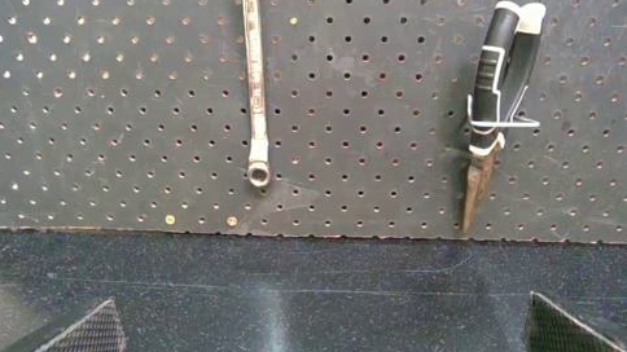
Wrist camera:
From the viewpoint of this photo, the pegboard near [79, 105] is thirty-three centimetres away.
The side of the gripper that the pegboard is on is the left.
